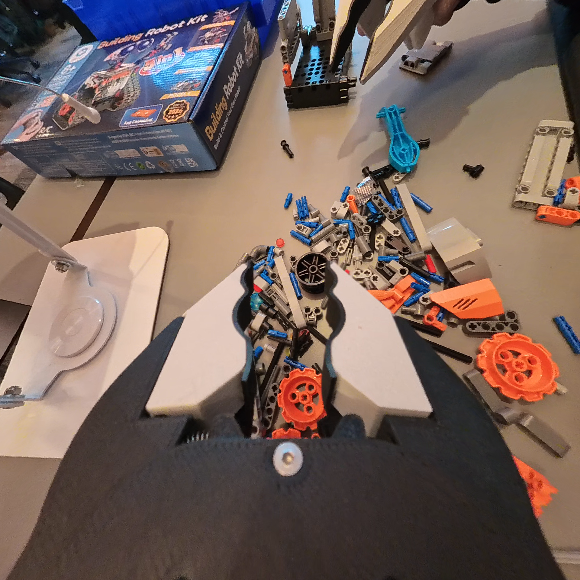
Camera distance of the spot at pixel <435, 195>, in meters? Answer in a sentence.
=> The spot at pixel <435, 195> sits 0.215 meters from the camera.
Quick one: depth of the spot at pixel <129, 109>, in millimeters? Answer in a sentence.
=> From where the picture was taken, the spot at pixel <129, 109> is about 277 millimeters away.
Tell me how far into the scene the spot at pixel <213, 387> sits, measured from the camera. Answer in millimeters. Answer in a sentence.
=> From where the picture was taken, the spot at pixel <213, 387> is about 67 millimeters away.
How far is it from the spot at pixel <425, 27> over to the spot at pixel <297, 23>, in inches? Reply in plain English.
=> Straight-line distance, the spot at pixel <425, 27> to the spot at pixel <297, 23>: 6.9 inches.
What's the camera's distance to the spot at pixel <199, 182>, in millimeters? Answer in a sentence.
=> The distance between the lens and the spot at pixel <199, 182> is 296 millimeters.
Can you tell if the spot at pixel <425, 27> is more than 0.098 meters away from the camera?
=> Yes
